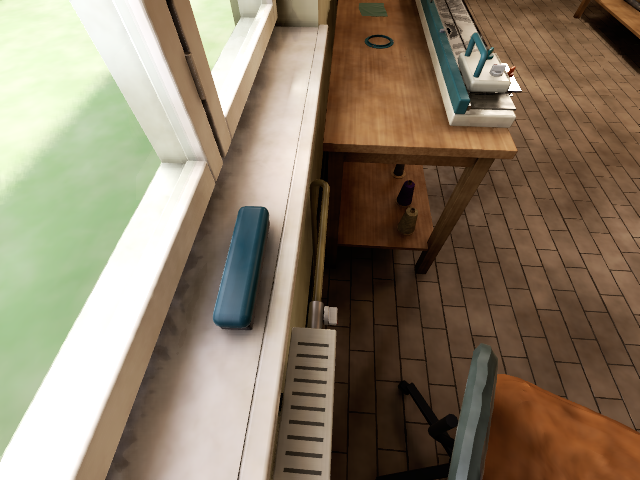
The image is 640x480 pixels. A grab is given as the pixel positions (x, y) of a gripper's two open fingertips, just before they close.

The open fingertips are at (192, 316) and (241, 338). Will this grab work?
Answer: No

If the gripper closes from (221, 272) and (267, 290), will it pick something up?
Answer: Yes

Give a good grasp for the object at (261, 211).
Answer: [[222, 262], [271, 268]]

